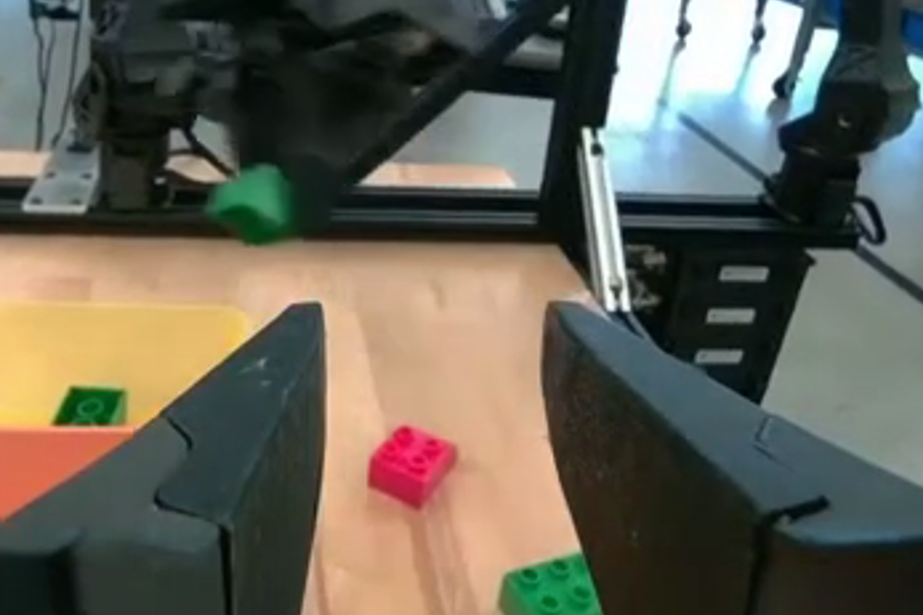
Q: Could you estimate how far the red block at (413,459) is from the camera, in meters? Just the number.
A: 0.45
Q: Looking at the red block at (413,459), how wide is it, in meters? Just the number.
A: 0.04
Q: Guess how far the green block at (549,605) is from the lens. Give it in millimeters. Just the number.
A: 373
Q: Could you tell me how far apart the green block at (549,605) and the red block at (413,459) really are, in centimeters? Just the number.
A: 10
